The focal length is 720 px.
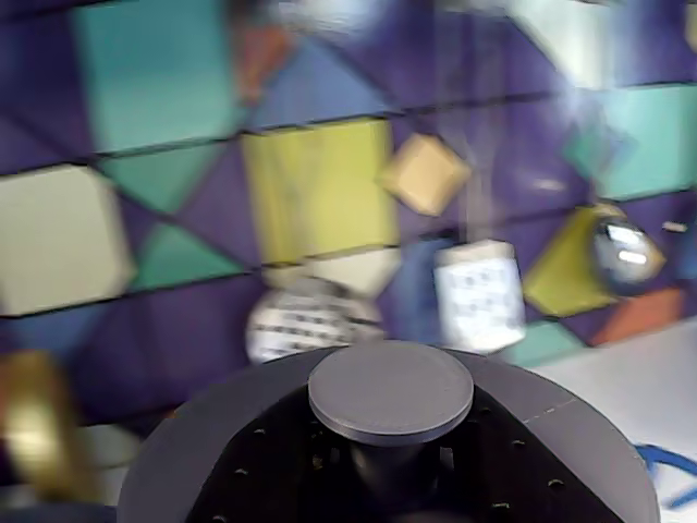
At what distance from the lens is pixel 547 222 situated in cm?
35.6

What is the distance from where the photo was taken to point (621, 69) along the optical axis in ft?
1.116

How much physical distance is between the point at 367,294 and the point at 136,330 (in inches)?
4.19

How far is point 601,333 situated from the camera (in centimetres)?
39.0

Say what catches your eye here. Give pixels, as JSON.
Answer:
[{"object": "dark-gray lid", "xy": [208, 447]}]

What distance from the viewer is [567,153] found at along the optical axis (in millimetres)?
346

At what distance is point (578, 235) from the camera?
36.5 centimetres

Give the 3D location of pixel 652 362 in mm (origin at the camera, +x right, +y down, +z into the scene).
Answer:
(149, 56, 373)

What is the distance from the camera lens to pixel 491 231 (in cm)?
34.8

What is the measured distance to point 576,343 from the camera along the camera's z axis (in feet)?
1.267

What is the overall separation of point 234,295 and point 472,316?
0.111 m

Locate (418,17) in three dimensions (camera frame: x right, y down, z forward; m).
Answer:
(0.019, -0.101, 0.299)

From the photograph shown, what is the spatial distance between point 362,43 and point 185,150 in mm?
86

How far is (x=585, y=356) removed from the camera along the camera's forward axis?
384 millimetres

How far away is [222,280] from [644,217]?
0.221m
